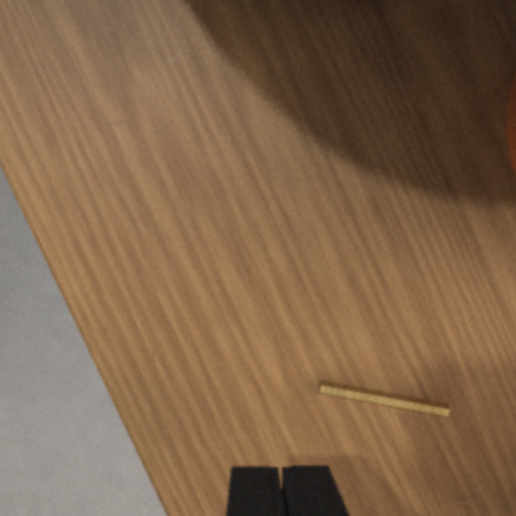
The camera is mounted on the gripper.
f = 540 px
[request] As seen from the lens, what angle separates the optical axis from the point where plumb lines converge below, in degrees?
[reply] 6 deg
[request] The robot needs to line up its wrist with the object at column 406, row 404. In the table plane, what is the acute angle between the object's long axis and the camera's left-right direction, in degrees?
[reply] 10 deg
